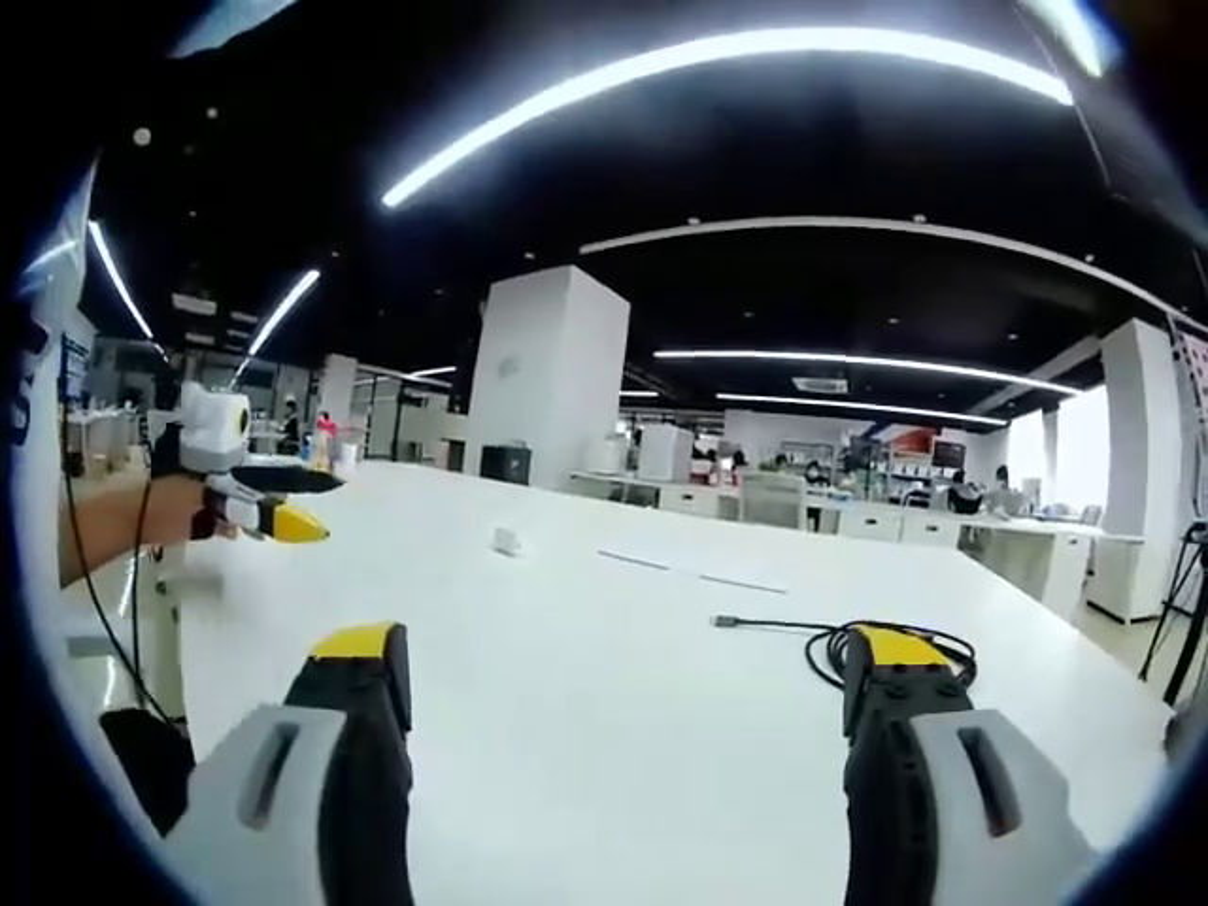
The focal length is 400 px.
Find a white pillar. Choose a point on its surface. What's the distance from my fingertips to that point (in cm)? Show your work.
Where the fingertips would meet: pixel (658, 624), depth ≈ 12.8 cm
White pillar: pixel (555, 325), depth ≈ 337.6 cm
Ahead = object depth - fingertip depth = 337.6 - 12.8 = 324.8 cm
Right of the fingertips ≈ -62.9 cm
Down from the fingertips ≈ -126.4 cm
Straight-line distance = sqrt(ahead^2 + right^2 + down^2) = sqrt(324.8^2 + (-62.9)^2 + (-126.4)^2) = 354.2 cm
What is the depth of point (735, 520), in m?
2.55
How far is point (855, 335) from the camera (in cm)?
396.5
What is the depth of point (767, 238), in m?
2.73
